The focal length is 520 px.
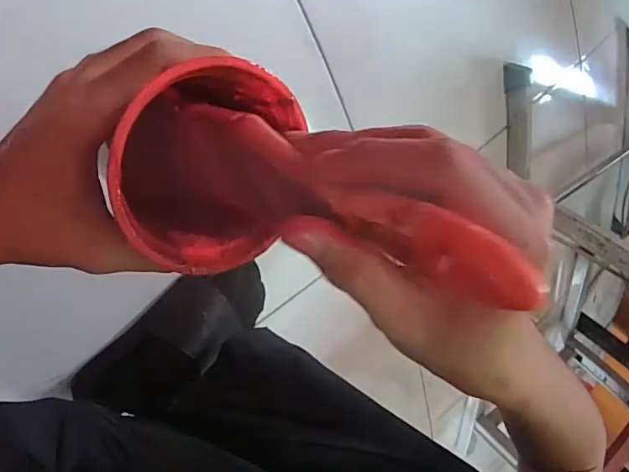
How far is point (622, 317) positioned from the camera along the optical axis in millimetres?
1279

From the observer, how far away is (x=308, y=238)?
0.526 feet

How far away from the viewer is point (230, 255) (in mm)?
223

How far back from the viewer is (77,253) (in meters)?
0.208

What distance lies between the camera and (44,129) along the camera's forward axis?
0.645 feet
